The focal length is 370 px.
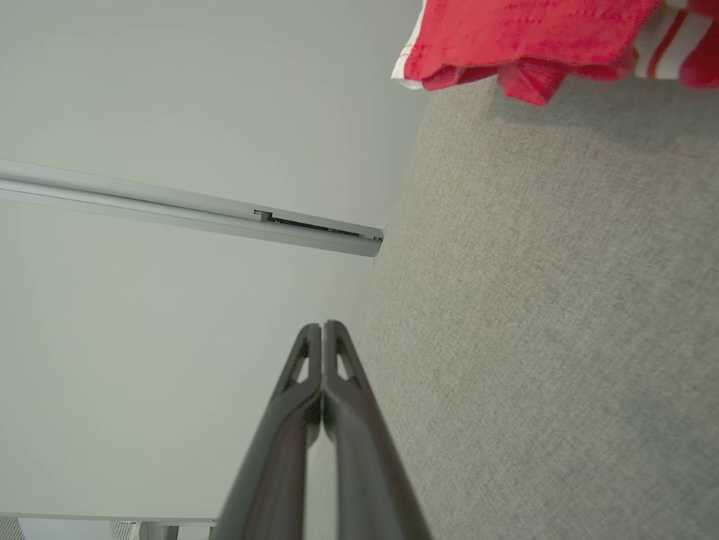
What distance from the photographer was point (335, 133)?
58.3 cm

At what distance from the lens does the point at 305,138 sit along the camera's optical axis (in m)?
0.575

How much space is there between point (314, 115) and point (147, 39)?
0.800 feet

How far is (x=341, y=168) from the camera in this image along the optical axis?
0.606 m

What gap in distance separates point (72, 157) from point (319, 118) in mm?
368

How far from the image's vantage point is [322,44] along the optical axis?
0.537m

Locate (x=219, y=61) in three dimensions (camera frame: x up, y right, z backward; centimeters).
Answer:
(28.9, -19.5, -51.4)

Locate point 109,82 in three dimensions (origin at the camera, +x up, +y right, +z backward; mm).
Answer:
(256, -339, -481)

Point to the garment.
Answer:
(528, 37)

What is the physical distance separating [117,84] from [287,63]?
23.5 centimetres

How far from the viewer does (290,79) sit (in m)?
0.541

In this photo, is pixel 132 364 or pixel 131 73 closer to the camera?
pixel 131 73

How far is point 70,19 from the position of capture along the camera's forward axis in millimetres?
450

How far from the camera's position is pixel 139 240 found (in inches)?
22.24

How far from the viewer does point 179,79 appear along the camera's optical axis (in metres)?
0.505

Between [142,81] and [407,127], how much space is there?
0.390 metres
